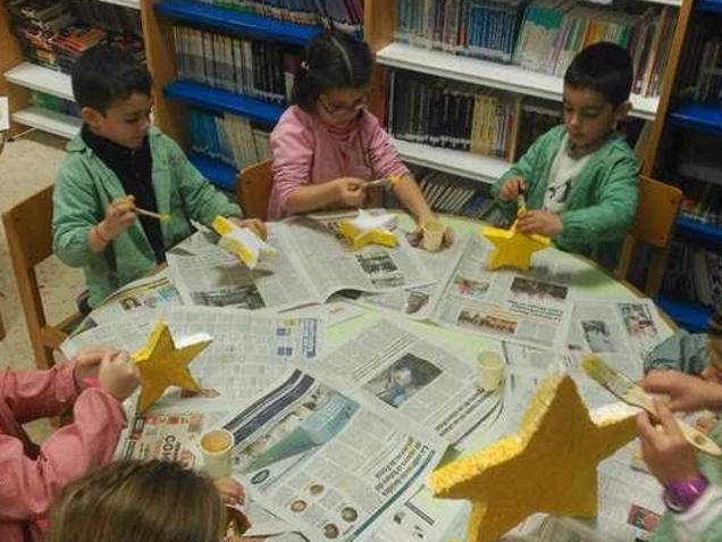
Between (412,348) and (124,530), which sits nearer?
(124,530)

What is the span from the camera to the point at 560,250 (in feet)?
6.34

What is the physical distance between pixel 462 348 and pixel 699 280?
155 cm

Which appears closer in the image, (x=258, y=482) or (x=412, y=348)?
(x=258, y=482)

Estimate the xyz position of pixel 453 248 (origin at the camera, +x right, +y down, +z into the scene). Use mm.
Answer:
(226, -55, 1929)

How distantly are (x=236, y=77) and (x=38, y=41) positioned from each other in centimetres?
119

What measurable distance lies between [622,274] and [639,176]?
608 millimetres

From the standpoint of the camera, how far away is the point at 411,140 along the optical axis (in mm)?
2982

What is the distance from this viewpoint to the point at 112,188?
1960 mm

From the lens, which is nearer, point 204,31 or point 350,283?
point 350,283

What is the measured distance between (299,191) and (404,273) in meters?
0.42

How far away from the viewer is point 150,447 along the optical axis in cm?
135

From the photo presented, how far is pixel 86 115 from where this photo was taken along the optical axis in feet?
6.30

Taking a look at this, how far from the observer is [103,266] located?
201 cm

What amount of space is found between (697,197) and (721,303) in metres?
0.38

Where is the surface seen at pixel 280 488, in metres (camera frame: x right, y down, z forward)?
(-0.13, 0.35, 1.26)

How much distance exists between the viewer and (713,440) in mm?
1149

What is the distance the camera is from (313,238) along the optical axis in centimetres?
195

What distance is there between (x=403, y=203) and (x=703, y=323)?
127cm

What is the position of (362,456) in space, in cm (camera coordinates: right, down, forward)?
(0, 31, 133)

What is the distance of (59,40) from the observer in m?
3.69

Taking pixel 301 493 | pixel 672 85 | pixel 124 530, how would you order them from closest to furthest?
pixel 124 530
pixel 301 493
pixel 672 85

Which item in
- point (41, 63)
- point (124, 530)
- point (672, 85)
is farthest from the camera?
point (41, 63)
